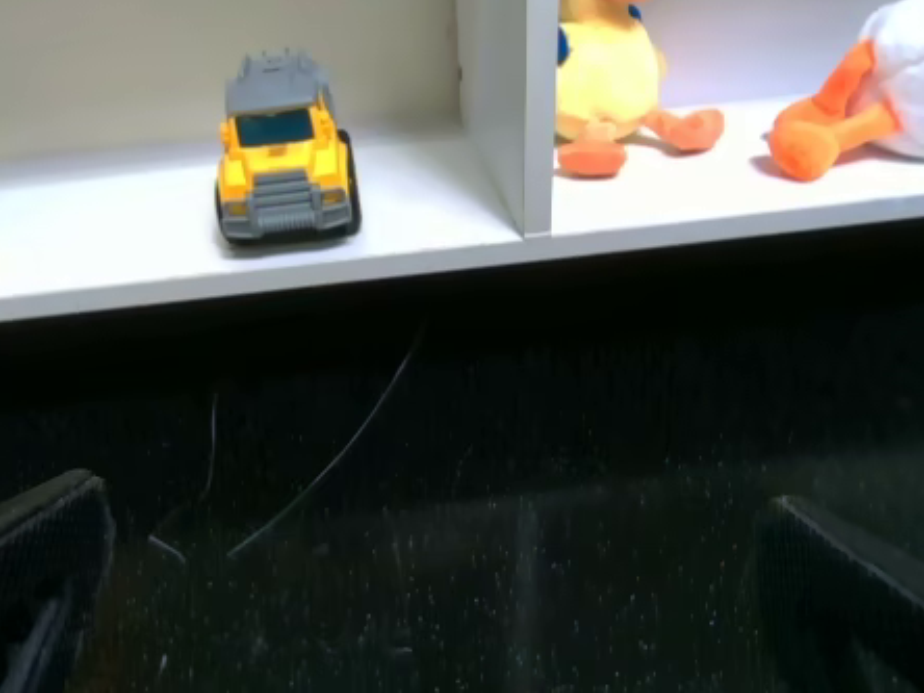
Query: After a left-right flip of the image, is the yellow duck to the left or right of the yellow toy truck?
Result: left
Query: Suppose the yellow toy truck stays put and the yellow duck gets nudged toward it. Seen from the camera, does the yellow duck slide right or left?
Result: left
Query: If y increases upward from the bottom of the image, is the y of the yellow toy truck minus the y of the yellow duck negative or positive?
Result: negative
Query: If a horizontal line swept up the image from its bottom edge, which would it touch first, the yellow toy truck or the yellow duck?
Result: the yellow toy truck
